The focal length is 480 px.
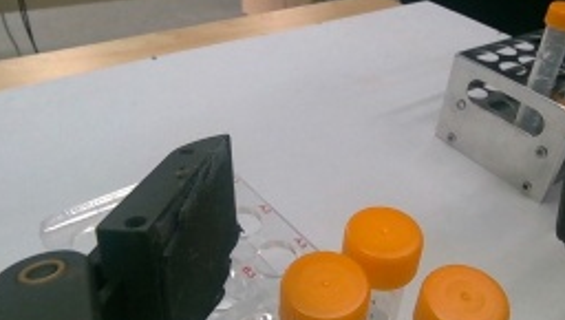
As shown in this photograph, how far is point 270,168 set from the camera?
341mm

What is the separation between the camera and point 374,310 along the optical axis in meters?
0.126

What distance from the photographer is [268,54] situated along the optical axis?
0.493m

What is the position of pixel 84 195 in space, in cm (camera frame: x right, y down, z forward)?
(-12.0, 2.2, 31.5)

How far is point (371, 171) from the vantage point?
1.117ft

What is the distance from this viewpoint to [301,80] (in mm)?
449

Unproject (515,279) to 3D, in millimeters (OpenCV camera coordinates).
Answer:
(135, 69, 262)

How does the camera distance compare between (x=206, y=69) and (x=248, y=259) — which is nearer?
(x=248, y=259)

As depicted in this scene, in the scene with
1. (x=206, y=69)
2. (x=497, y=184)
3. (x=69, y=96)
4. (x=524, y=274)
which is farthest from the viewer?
(x=206, y=69)

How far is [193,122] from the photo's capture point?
38.5cm

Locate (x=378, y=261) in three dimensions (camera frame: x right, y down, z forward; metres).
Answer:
(0.024, 0.025, 0.116)

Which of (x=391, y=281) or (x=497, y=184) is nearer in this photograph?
(x=391, y=281)

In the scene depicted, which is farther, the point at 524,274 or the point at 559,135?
the point at 559,135

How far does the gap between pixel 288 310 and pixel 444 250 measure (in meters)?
0.199

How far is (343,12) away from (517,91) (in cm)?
39.3

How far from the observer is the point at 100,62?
497mm

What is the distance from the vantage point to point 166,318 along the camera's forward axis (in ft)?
0.257

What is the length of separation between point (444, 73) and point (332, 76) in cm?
11.9

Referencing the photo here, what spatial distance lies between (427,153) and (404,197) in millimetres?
59

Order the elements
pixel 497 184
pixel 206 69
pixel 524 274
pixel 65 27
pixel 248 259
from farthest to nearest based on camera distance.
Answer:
1. pixel 65 27
2. pixel 206 69
3. pixel 497 184
4. pixel 524 274
5. pixel 248 259

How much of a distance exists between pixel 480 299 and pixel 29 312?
8.7 cm

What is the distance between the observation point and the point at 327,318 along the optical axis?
10.2 centimetres

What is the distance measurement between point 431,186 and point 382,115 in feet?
0.314
